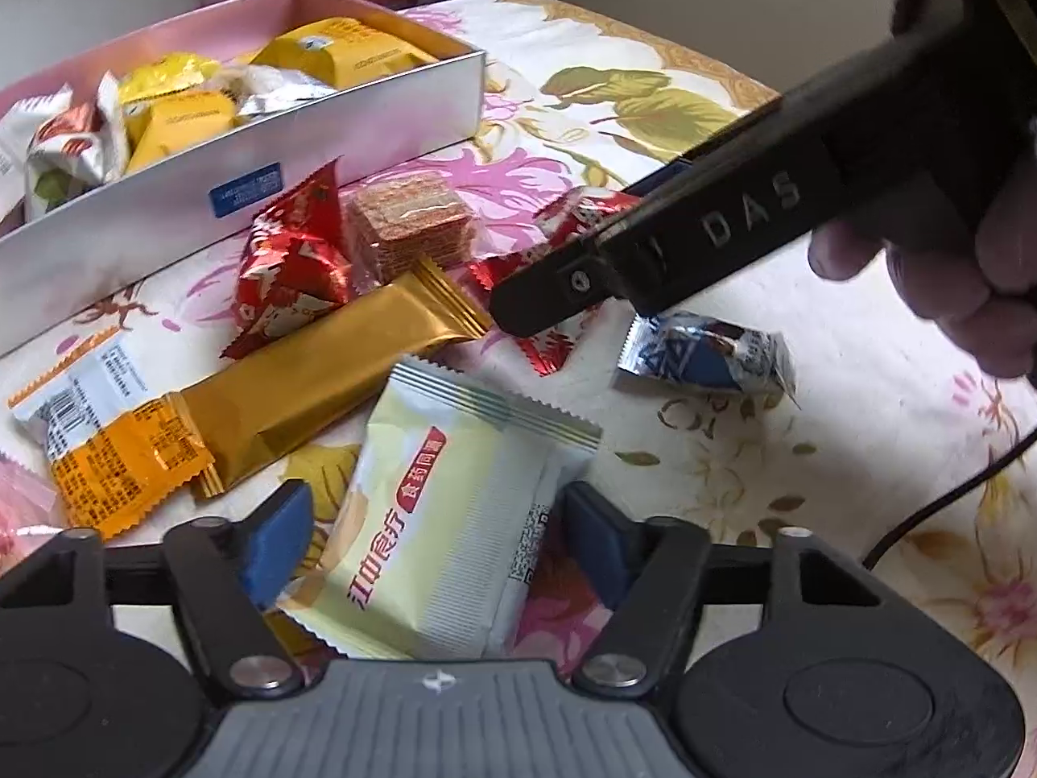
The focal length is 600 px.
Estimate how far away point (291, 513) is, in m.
0.125
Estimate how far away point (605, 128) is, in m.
0.306
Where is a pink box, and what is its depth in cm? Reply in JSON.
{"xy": [9, 291], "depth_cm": 18.1}
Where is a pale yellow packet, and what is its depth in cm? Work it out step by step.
Position in the image: (425, 567)
Endpoints: (349, 486), (534, 567)
Size in the image = sqrt((534 - 349)^2 + (567 - 486)^2) = 202 px
Physical size: about 5.0 cm
Depth = focal length * physical size / size in the image = 600 * 5.0 / 202 = 14.9 cm
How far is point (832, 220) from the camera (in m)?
0.091
